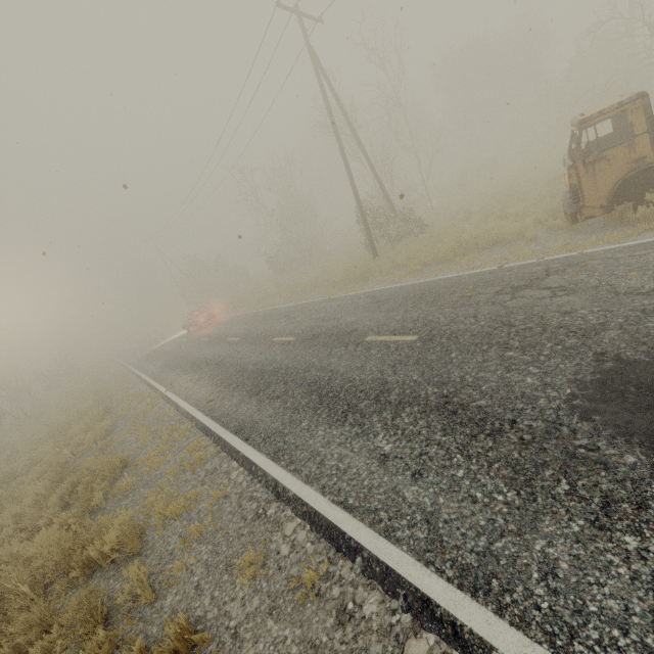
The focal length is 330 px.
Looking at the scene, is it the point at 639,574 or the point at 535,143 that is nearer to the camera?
the point at 639,574

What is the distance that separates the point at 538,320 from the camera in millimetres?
5223

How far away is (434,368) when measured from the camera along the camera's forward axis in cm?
536

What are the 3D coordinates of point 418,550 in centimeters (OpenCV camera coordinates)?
(84, 205, 301)

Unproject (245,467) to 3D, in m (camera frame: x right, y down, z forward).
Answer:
(-1.42, 2.45, 5.71)

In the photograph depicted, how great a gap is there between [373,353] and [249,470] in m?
3.29

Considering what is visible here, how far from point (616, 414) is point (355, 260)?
17528mm

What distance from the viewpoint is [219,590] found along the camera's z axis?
12.5 ft

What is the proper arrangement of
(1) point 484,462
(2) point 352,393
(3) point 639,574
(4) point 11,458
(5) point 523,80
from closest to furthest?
(3) point 639,574
(1) point 484,462
(2) point 352,393
(4) point 11,458
(5) point 523,80

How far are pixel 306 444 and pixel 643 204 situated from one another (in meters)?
9.28

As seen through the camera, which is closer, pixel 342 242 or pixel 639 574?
pixel 639 574

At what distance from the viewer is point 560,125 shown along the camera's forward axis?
1048 inches

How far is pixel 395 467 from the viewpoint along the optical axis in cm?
395

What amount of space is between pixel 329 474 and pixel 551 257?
697 centimetres

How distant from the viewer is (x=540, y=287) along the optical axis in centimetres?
623

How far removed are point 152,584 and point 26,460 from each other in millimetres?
12853

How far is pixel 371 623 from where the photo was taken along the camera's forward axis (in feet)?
9.13

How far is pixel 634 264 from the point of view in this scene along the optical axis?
5.50 meters

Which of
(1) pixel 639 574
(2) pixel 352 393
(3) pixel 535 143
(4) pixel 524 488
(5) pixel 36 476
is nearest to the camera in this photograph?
(1) pixel 639 574

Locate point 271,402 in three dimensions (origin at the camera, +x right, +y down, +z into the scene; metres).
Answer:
(-1.24, 1.67, 7.26)

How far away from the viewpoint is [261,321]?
643 inches

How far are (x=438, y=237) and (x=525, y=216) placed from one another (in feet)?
11.5

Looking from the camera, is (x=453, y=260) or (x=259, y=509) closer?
(x=259, y=509)
